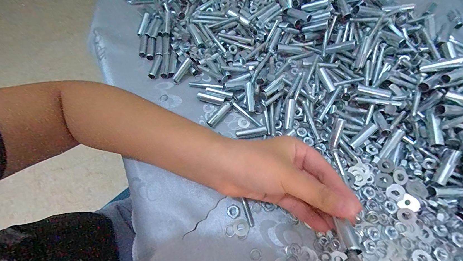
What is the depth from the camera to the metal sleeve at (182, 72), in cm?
30.3
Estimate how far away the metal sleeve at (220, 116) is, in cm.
27.6
